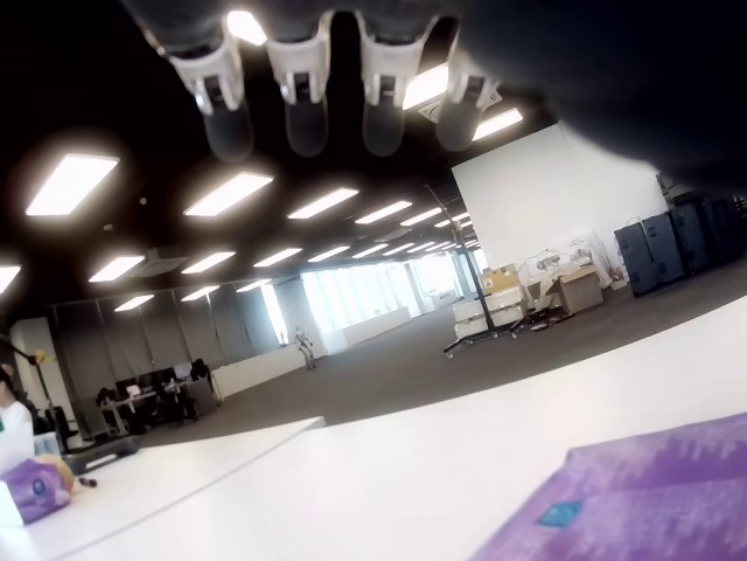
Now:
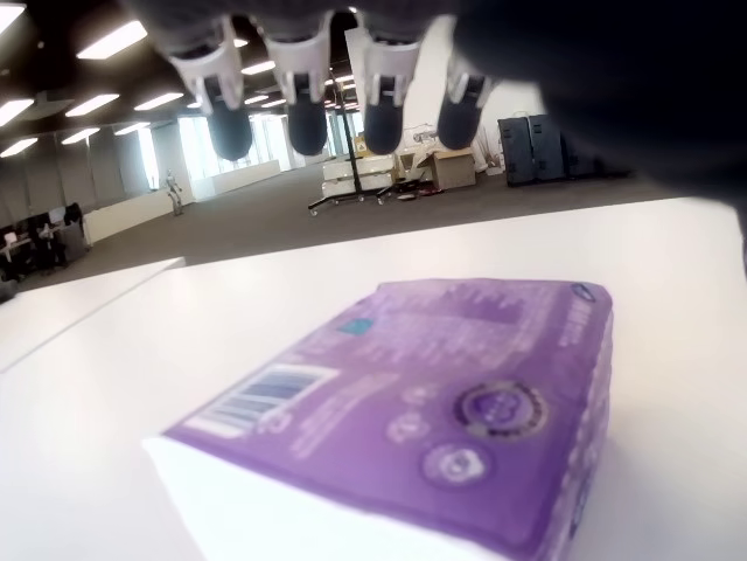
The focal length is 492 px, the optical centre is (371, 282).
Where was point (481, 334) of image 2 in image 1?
[714, 502]
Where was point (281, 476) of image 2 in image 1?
out of view
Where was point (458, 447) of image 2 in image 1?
out of view
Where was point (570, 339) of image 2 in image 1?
out of view
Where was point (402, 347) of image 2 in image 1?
[625, 540]
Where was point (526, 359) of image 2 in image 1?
out of view
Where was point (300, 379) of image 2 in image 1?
out of view
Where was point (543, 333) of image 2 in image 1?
out of view
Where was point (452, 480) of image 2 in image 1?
out of view
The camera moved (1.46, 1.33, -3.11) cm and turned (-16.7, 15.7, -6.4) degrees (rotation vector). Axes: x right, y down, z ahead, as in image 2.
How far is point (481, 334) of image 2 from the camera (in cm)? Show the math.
Same point in image 1: (714, 502)
Lens distortion: too large to triangulate
Depth: about 12.6 cm
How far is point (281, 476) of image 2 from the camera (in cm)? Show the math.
Same point in image 1: out of view, so can't triangulate
Depth: about 8.2 cm
